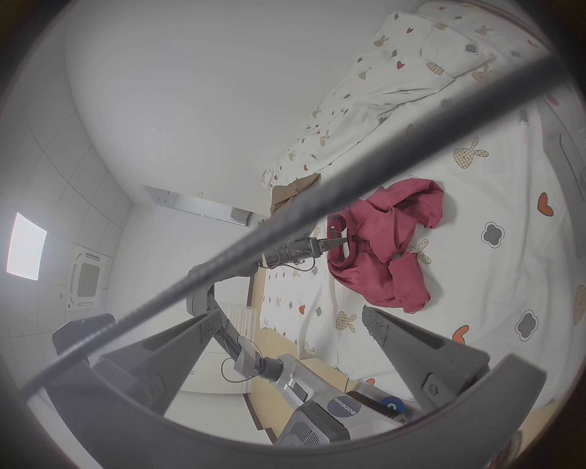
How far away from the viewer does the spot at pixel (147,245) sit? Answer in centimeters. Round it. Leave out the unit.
235

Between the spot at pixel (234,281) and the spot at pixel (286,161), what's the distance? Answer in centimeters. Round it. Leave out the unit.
269

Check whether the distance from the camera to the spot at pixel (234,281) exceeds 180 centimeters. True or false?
true

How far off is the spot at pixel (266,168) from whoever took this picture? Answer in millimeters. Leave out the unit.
1565

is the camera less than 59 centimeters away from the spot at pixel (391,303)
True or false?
true

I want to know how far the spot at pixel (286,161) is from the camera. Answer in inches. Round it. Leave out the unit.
45

